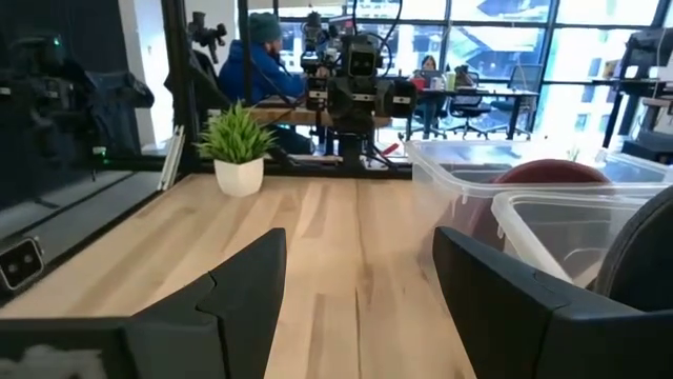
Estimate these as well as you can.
Between the surface at (425, 317) and the small potted plant located at (238, 143), the nearer to the camera turns out to be the surface at (425, 317).
The estimated distance from the surface at (140, 38) to the small potted plant located at (238, 143) is 319 centimetres.
The camera's distance to the surface at (218, 145) comes out to 60 centimetres.
Comparing the bins located at (463, 216) with the table located at (326, 242), the object at greater depth is the table.
The Euclidean distance from the bins located at (463, 216) to the table located at (326, 242) measures 22 centimetres.
Measured in 3D, the distance from the surface at (425, 317) to the surface at (218, 145) is 44 centimetres.
Along the camera's viewing axis, the surface at (279, 55) is 199 centimetres out.
